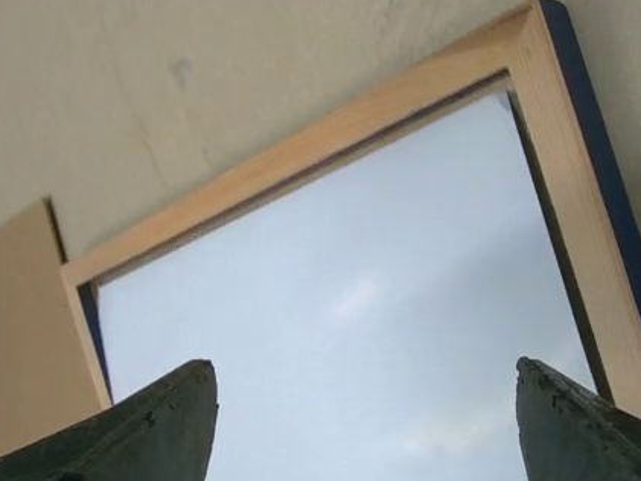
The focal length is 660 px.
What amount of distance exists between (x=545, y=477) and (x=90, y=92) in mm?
354

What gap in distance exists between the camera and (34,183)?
46.9 centimetres

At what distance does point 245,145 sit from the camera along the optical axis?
310mm

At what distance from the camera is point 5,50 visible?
0.47m

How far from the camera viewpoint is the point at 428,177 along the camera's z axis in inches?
9.50

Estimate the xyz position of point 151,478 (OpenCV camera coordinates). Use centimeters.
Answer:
(-2.6, 3.7, 10.5)

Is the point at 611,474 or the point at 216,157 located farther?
the point at 216,157

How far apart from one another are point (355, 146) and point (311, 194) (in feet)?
0.14

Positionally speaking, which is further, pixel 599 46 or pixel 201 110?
pixel 201 110

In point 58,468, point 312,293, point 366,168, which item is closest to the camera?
point 58,468

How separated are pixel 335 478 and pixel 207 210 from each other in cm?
13.7

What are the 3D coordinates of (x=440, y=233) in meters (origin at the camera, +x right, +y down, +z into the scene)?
(0.044, -0.002, 0.241)

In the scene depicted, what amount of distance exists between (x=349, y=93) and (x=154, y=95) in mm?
135

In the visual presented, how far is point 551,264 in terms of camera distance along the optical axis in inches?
8.37

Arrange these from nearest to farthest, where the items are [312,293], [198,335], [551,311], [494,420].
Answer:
[551,311] → [494,420] → [312,293] → [198,335]

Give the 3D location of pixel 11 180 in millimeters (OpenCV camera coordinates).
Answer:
(-222, -43, 495)

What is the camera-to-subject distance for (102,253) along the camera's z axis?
385 millimetres

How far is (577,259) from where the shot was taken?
18.8 cm

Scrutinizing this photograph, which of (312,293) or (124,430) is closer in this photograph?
(124,430)

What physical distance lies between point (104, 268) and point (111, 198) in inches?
1.70

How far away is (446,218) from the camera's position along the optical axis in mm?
238

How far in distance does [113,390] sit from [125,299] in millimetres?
58

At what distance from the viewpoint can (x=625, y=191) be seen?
0.629 feet
